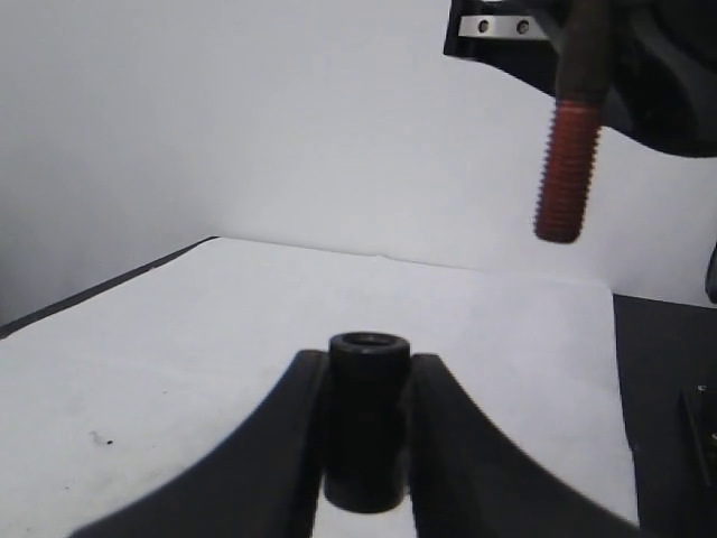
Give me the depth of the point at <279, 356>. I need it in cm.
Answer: 54.8
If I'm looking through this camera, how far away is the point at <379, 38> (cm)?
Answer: 71.3
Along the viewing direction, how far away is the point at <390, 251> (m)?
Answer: 0.828
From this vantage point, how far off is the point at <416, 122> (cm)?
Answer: 73.9
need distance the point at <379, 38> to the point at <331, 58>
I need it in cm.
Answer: 7.5
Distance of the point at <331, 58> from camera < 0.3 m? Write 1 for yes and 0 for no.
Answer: 0
